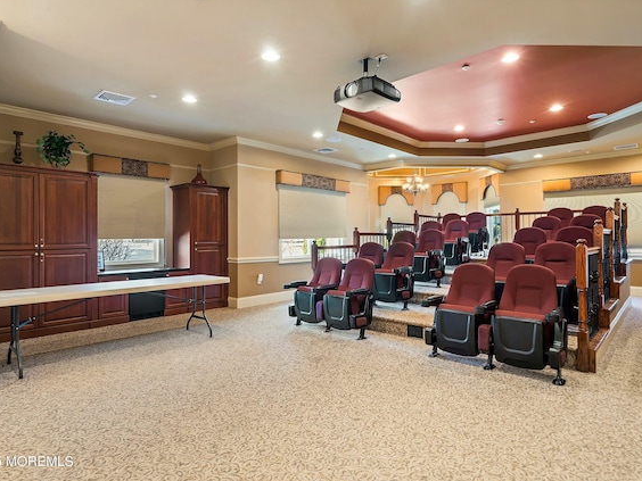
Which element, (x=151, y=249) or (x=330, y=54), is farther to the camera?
(x=151, y=249)

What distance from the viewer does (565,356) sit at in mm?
3443

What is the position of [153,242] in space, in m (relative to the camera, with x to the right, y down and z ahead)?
(-3.00, 0.04, 6.84)

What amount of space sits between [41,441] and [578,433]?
353 cm

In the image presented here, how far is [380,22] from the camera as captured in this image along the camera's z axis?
3.24 m

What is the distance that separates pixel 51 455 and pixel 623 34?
18.1 feet

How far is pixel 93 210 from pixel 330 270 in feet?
11.5

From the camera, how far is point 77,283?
536cm

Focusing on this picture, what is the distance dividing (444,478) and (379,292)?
3698 millimetres

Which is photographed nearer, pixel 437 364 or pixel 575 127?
pixel 437 364

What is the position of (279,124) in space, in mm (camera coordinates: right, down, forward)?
(-671, -1876, 6167)

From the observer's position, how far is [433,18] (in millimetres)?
3162

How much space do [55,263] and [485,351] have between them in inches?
214

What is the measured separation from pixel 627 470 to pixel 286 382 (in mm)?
2447

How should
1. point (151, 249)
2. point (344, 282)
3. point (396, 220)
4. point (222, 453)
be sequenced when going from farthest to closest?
point (396, 220)
point (151, 249)
point (344, 282)
point (222, 453)

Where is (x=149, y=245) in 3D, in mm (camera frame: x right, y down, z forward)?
(-3046, 82, 6805)

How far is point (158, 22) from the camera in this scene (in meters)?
3.24

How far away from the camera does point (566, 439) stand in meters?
2.45

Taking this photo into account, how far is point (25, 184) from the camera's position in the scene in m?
4.89

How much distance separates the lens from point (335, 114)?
18.6 ft

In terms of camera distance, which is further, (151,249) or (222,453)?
(151,249)

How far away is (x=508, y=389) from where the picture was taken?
327 centimetres

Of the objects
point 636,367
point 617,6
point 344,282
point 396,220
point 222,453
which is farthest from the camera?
point 396,220
